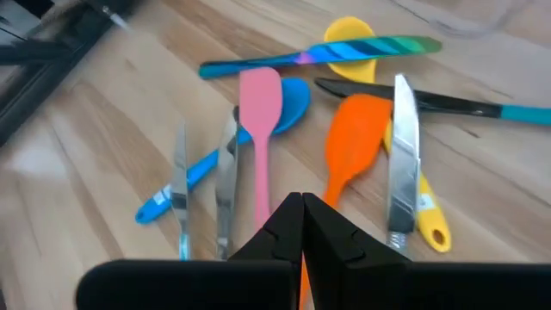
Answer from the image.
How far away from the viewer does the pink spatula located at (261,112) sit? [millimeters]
Looks like 242 mm.
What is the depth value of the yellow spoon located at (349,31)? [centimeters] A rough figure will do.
24 cm, roughly.
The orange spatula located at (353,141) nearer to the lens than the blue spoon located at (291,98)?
yes
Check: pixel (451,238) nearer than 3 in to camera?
no
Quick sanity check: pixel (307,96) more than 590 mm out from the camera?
no
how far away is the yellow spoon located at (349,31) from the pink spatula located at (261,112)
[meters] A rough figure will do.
It's about 0.10 m.
